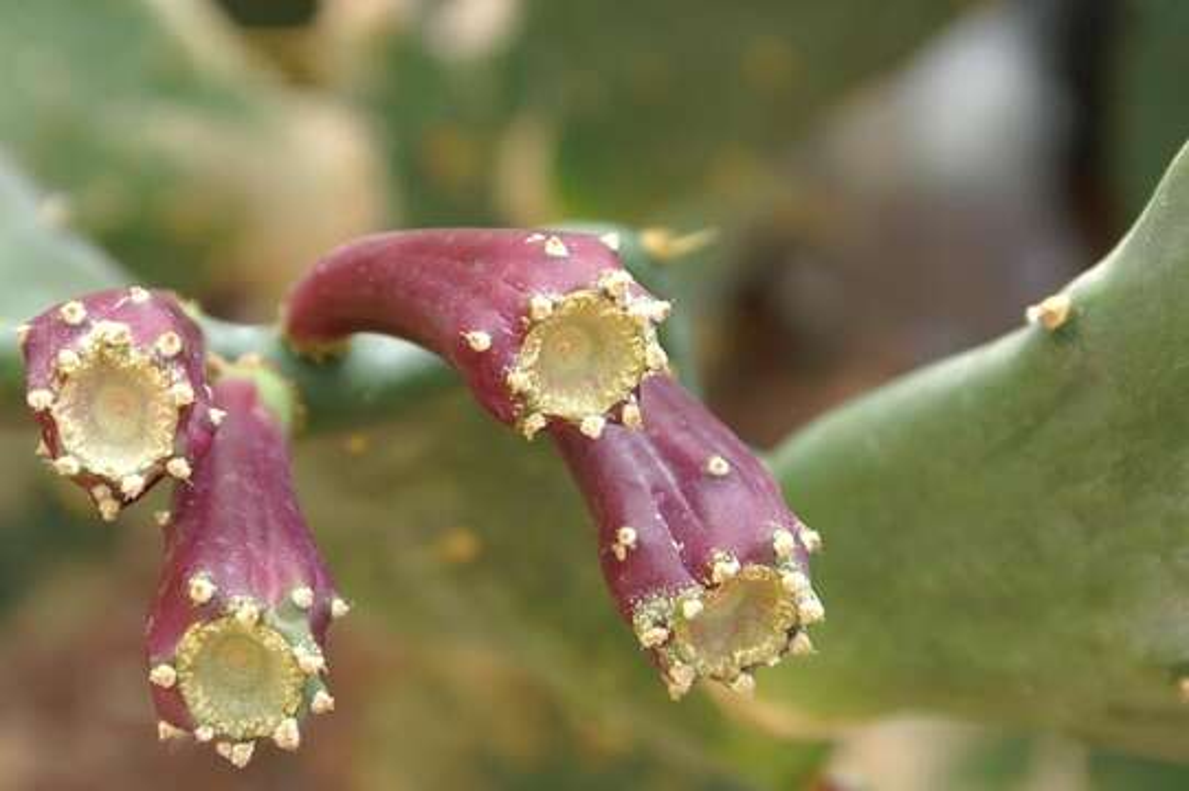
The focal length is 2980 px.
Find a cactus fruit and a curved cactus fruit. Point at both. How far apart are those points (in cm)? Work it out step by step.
Cactus fruit: pixel (240, 592), depth ≈ 36.0 cm
Curved cactus fruit: pixel (497, 317), depth ≈ 35.9 cm
Difference across the image ≈ 4.5 cm
Depth difference = 36.0 - 35.9 = 0.1 cm
Straight-line distance = √(difference across the image² + depth difference²) = √(4.5² + 0.1²) = 4.5 cm
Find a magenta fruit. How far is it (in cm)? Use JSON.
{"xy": [119, 392], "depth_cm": 36.0}
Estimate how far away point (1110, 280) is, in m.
0.41
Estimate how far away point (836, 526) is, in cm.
46.0
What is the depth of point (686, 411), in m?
0.39
